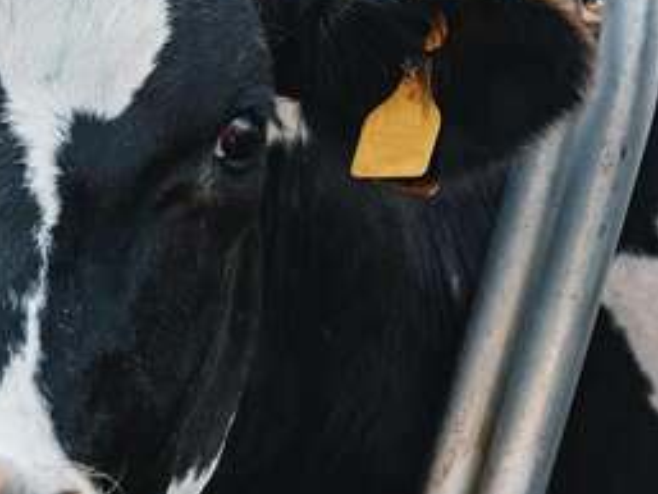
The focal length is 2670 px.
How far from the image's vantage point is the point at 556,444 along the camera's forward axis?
3503 millimetres

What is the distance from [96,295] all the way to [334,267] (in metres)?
0.73

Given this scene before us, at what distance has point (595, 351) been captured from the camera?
3.83m

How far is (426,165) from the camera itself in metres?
3.39

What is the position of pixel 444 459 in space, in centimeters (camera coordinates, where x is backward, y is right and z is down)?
(-356, 15, 28)

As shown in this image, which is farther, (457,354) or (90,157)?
(457,354)

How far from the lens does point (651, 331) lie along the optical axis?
3845mm

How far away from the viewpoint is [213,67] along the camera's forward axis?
123 inches

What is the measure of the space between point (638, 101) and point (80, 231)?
907 mm

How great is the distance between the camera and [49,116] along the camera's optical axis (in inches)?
118

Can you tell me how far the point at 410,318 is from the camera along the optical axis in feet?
12.2

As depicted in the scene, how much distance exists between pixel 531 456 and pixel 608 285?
480 millimetres

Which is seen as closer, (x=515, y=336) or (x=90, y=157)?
(x=90, y=157)

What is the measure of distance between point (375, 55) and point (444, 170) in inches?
7.6

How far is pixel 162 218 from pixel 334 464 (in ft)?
2.35

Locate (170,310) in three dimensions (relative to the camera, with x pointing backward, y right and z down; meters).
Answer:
(-3.08, -0.18, 0.07)

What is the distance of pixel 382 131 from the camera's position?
339 centimetres

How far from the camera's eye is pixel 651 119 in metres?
3.59

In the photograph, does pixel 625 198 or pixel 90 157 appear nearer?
pixel 90 157

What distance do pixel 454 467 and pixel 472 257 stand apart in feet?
1.25

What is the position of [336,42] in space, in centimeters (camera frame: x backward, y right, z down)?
(-336, 1, -26)
